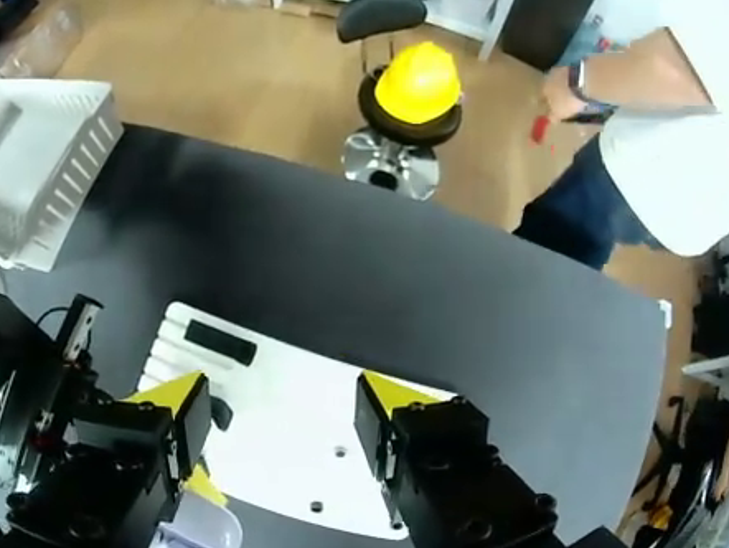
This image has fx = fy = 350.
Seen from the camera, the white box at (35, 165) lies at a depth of 311 mm.
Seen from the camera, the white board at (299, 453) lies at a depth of 284 mm.
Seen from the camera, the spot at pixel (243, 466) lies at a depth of 272 mm.
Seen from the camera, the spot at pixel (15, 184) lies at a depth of 299 mm.
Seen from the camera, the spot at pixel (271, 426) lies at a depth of 286 mm.
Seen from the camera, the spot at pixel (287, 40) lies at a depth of 1390 mm.
